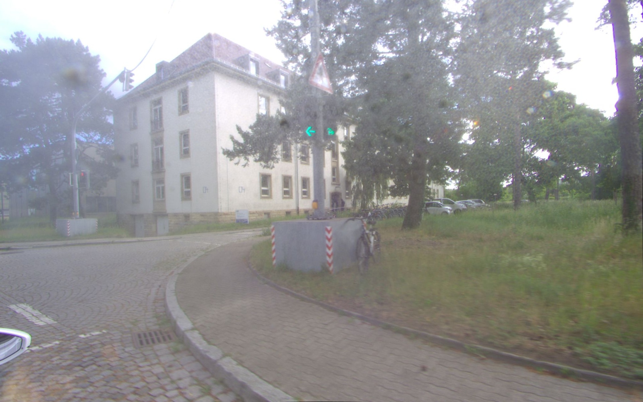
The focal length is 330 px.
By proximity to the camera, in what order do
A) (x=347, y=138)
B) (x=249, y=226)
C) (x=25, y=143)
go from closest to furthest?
(x=347, y=138), (x=249, y=226), (x=25, y=143)

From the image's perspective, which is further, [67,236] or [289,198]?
[289,198]

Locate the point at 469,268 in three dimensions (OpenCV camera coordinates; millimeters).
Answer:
(2612, 1037, 5825)

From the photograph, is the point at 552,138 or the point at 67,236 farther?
the point at 552,138

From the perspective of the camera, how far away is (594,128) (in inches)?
1573

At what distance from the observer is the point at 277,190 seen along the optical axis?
101 ft

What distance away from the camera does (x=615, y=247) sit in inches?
276

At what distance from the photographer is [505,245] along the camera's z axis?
27.4ft

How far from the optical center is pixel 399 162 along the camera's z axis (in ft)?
89.4

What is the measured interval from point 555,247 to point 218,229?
1800 centimetres

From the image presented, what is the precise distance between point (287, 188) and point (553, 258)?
28193 mm

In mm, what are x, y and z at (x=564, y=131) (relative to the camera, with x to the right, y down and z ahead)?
(28042, -8406, 37944)

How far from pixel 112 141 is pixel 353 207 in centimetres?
2935

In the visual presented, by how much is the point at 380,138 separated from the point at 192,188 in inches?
629

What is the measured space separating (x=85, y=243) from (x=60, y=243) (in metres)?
1.04

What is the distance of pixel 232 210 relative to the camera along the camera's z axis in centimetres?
2655

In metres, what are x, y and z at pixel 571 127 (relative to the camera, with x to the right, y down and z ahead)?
(28.67, -8.75, 37.78)

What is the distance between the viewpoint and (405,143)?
23.4m

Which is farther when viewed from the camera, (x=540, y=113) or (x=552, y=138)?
(x=552, y=138)

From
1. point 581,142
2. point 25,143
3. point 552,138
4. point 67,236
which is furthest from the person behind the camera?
point 552,138

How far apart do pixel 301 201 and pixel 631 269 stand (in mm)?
29394

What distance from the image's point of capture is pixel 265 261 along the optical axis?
7.49 metres

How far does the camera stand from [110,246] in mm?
13539
